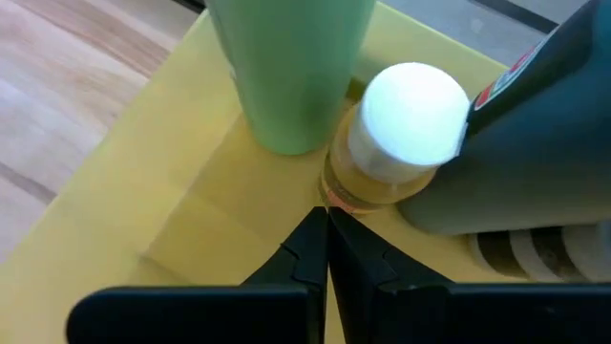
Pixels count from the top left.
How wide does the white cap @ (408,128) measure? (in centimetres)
Looks like 2.5 centimetres.

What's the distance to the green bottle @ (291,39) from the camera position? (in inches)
Estimated at 3.0 inches.

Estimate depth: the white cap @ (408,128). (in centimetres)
7.3 centimetres or so.

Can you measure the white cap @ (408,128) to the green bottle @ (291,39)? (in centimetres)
Around 3.6 centimetres.

